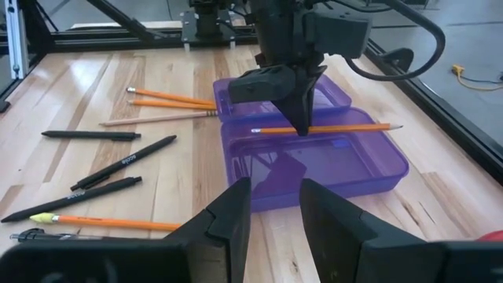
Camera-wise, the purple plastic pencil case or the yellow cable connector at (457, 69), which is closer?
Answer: purple plastic pencil case
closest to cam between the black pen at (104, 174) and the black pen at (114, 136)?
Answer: black pen at (104, 174)
